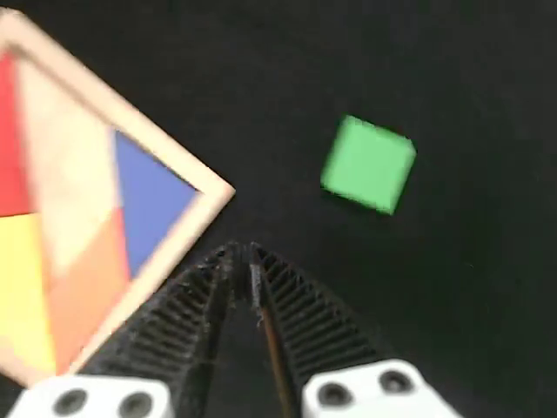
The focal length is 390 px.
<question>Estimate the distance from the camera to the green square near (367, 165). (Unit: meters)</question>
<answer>0.191 meters.</answer>
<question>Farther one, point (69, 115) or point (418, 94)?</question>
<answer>That's point (418, 94).</answer>
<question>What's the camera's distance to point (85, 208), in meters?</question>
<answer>Close to 0.177 meters.</answer>
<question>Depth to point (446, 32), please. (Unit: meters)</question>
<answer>Its depth is about 0.210 meters.</answer>
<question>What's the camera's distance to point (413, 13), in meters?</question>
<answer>It's about 0.206 meters away.</answer>
